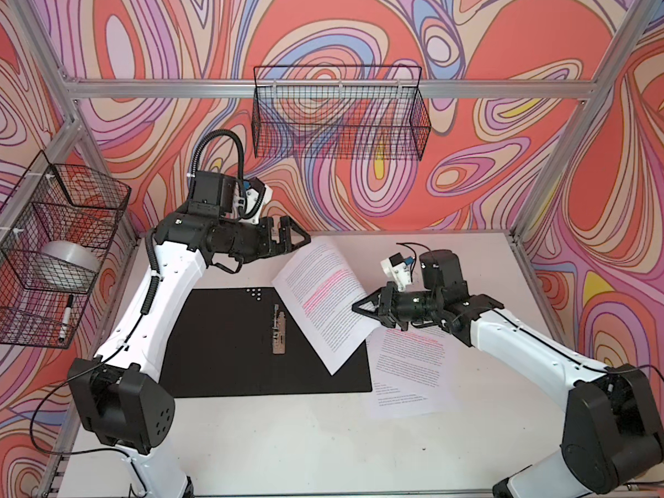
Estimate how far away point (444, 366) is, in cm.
95.2
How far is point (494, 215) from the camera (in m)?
1.259
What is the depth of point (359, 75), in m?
0.937
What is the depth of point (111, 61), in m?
0.891
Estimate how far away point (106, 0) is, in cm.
80.1
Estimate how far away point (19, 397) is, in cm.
78.6
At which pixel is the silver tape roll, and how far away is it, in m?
(69, 266), 0.714 m
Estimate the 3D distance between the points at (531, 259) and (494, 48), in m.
0.628
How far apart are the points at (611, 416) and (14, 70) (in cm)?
111.2
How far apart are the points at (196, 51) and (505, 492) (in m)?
1.042
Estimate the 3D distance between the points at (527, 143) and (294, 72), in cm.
63.5
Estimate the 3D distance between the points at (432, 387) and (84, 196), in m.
0.955
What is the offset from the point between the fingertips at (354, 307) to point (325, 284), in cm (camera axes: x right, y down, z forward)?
-5.7, -4.6, 5.9
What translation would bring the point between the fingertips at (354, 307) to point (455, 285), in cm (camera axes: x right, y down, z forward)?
15.5, -5.0, -14.8
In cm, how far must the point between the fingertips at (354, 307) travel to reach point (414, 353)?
24.8
